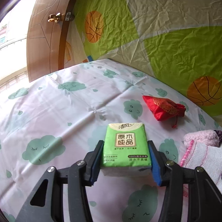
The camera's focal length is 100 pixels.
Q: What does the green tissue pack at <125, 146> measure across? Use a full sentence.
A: The width across the green tissue pack at <125, 146> works out to 47 millimeters.
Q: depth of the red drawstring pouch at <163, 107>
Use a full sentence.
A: The red drawstring pouch at <163, 107> is at a depth of 210 millimeters.
